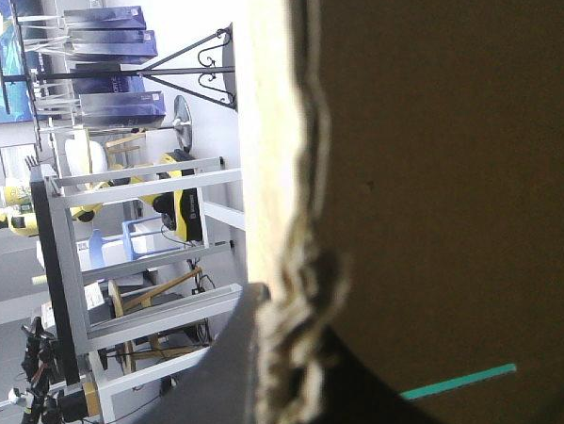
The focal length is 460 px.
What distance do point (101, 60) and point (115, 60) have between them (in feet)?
0.194

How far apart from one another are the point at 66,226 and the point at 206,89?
49.93 inches

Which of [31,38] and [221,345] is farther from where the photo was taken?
[31,38]

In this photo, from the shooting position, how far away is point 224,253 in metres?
3.170

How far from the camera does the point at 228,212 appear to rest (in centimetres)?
270.5

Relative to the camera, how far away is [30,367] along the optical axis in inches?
78.46

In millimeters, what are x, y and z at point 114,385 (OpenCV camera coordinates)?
(-658, 682, 1858)

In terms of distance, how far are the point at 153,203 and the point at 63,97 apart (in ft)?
5.794

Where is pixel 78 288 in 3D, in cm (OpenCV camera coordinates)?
(-73.8, 27.8, 169.7)

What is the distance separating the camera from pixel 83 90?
6.601 ft

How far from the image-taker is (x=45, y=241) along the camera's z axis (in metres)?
1.546

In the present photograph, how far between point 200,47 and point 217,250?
1320 mm

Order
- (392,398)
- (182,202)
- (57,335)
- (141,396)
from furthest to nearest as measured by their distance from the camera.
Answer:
(182,202)
(141,396)
(57,335)
(392,398)

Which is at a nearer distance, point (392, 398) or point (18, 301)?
point (392, 398)

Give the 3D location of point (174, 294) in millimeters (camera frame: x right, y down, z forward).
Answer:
(-888, 681, 3869)

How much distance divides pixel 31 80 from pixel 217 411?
223.5cm

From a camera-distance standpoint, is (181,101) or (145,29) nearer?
(145,29)

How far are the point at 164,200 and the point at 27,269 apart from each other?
1295mm

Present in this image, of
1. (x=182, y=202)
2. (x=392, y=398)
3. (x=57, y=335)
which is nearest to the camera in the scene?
(x=392, y=398)

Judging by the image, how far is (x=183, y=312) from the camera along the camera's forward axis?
207.0 centimetres

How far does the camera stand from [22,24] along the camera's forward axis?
6.337 ft

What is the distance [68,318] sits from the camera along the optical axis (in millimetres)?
1636

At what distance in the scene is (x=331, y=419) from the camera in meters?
0.064
